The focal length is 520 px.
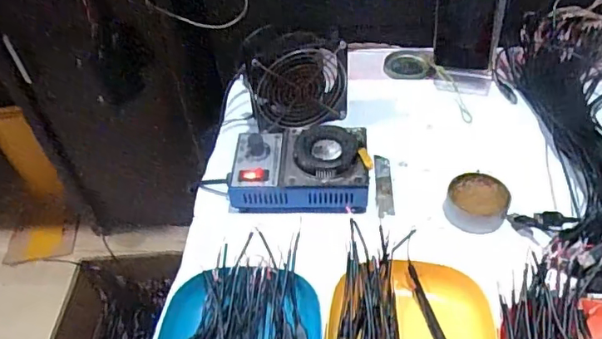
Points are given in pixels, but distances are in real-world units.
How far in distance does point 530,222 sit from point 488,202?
46mm

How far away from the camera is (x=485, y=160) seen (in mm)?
613

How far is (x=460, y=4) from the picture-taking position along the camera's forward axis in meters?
0.686

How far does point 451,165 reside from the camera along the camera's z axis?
0.612 meters

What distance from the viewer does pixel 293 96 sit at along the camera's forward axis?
0.635m

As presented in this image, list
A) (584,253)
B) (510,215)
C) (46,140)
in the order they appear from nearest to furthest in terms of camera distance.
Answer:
(584,253) → (510,215) → (46,140)

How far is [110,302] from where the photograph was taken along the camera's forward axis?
35.69 inches

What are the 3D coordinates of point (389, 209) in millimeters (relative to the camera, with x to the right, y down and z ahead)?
(96, 44, 565)

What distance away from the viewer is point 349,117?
0.673m

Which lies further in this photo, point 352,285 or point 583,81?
point 583,81

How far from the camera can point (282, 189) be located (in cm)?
55.0

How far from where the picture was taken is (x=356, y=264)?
0.480 meters

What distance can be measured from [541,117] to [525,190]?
0.124 metres

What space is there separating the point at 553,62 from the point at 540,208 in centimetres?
25.1

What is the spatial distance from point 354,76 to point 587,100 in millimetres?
300

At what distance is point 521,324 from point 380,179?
0.731ft

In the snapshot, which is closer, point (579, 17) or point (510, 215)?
point (510, 215)

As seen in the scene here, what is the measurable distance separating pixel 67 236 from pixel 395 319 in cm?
97.2

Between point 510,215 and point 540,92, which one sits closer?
point 510,215

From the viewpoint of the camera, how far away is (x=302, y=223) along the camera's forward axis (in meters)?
0.504

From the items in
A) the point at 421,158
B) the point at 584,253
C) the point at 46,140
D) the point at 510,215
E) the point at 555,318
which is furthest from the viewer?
the point at 46,140

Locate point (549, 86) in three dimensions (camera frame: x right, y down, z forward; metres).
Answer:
(0.327, -0.109, 0.683)

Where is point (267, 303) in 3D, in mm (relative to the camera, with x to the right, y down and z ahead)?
(-30, 122, 470)
